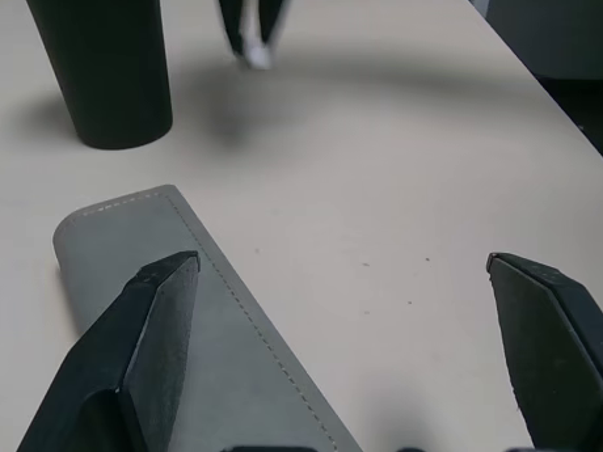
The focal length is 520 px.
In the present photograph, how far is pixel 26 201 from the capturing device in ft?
0.887

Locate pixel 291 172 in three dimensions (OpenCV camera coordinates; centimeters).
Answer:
(-0.5, -3.0, 29.0)

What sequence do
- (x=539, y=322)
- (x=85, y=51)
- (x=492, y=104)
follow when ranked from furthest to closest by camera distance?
(x=492, y=104), (x=85, y=51), (x=539, y=322)

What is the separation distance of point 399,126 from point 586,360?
0.268m

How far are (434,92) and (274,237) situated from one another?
0.202m

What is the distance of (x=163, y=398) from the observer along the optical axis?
9.4 cm

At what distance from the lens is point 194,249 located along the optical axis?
19.8cm

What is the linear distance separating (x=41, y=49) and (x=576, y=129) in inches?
17.48

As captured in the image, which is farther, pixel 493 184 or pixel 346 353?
pixel 493 184

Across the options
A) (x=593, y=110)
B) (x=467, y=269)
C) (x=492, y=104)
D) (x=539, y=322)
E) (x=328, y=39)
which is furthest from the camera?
(x=593, y=110)

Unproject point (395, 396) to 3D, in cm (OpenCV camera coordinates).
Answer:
(3.2, 5.8, 17.2)

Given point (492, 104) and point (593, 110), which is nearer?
point (492, 104)

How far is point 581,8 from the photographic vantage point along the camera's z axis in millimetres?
1835

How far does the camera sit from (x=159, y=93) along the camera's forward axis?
314mm

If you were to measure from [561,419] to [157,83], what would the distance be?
0.937 feet

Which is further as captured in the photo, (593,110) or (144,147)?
(593,110)

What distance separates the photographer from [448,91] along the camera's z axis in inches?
14.88

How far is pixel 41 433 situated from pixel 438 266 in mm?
182

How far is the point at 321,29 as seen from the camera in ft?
1.645

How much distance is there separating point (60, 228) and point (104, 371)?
151mm

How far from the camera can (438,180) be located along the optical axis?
280mm

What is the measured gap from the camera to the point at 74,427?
71 millimetres

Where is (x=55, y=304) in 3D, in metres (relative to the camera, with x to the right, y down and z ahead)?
(-0.100, 0.032, 0.210)
